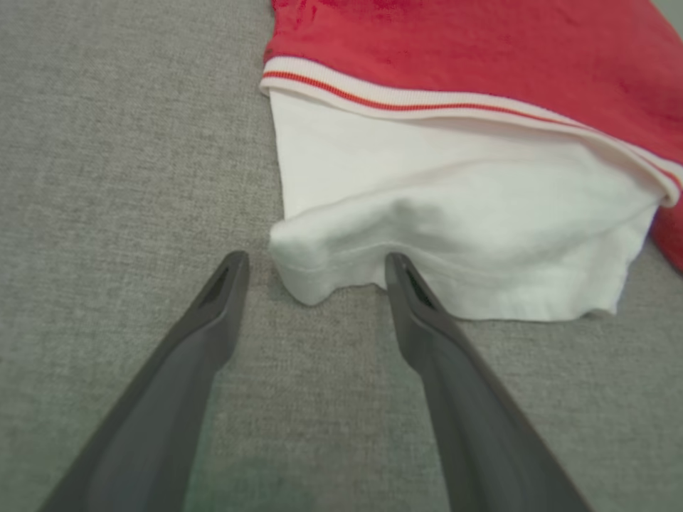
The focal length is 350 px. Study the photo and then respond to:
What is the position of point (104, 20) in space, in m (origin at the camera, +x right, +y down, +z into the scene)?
(-0.096, -0.096, 0.125)

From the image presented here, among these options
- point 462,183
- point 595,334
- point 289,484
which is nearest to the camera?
point 289,484

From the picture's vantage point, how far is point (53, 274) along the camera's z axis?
83 millimetres

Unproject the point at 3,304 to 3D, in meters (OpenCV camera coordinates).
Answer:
(-0.085, 0.012, 0.077)

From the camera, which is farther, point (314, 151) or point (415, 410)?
point (314, 151)

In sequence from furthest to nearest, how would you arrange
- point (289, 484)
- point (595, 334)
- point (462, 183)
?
point (595, 334) → point (462, 183) → point (289, 484)

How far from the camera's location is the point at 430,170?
12.4 cm

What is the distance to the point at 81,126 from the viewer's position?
10.2 centimetres

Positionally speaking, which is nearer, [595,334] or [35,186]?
[35,186]

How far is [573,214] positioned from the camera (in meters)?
0.115

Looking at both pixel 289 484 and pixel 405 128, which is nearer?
pixel 289 484

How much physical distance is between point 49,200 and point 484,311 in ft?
0.449

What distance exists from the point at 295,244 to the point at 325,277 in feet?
0.049

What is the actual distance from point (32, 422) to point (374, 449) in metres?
0.083

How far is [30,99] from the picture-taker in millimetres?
101

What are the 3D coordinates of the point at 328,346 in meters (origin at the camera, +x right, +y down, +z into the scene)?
(-0.004, 0.025, 0.098)

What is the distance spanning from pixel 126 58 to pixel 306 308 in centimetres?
11.6

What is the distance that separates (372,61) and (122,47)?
100 millimetres

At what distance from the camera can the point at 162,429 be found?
2.30 inches

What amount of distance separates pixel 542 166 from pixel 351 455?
0.349ft

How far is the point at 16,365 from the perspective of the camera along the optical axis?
74mm

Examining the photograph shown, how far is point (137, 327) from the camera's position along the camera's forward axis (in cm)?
8.5

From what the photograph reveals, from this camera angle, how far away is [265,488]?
8.2 cm
